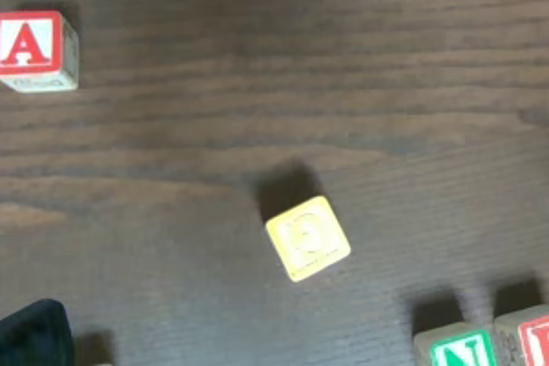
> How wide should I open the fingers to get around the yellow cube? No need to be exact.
A gripper closing on the yellow cube needs an opening of about 0.03 m.
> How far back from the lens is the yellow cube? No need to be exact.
The range from the camera to the yellow cube is 0.27 m.
